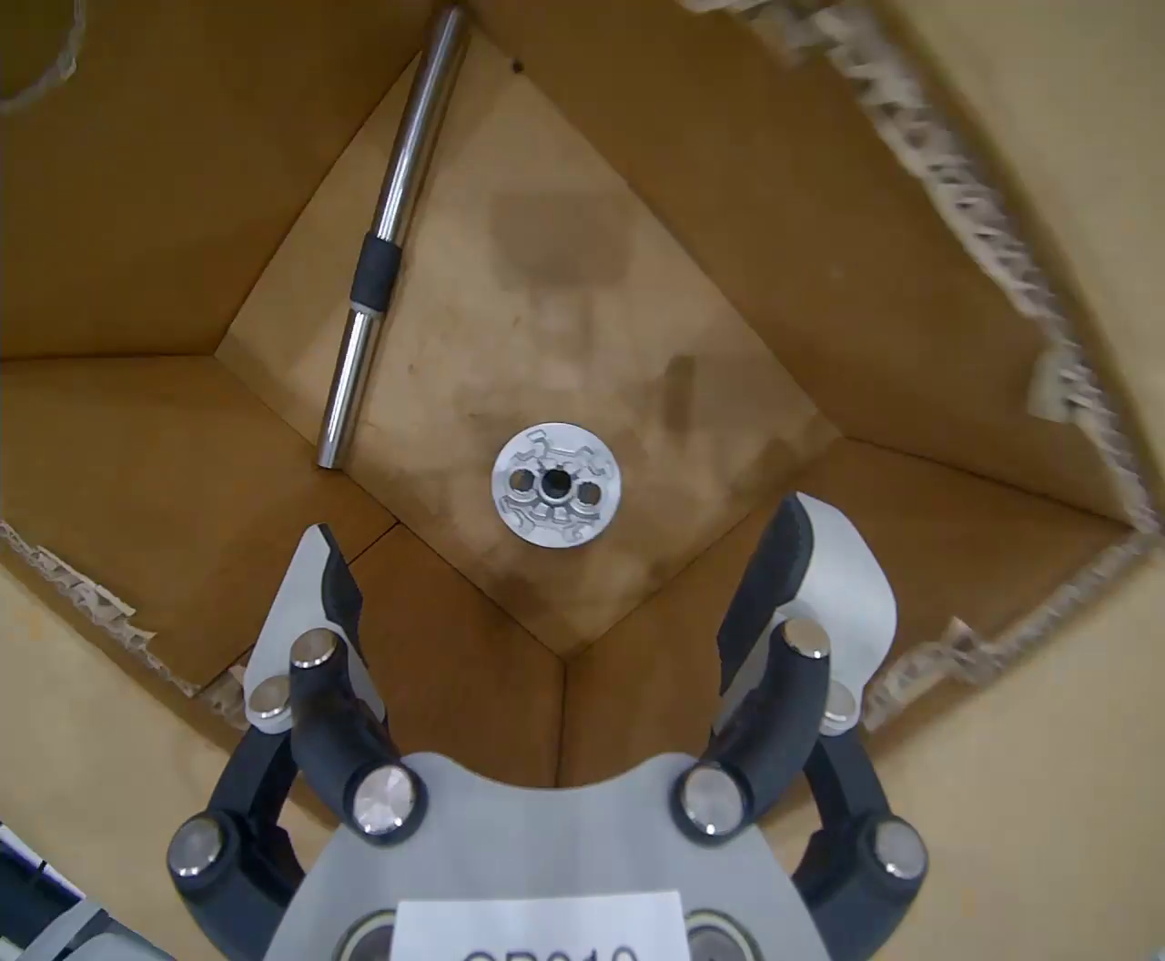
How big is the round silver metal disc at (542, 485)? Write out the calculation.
Physical size ≈ 7.4 cm
Opposite edges: (491, 485), (620, 485)
Size in pixels = 620 - 491 = 129 px
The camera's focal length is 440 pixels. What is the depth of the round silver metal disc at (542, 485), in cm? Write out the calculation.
Depth = focal length · physical size / size in pixels = 440 · 7.4 / 129 = 25.2 cm
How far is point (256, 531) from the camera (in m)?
0.193
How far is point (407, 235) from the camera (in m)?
0.225
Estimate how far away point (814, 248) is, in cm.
13.2
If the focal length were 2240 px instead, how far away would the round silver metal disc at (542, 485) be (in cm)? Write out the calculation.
Depth = focal length · physical size / size in pixels = 2240 · 7.4 / 129 = 128.5 cm
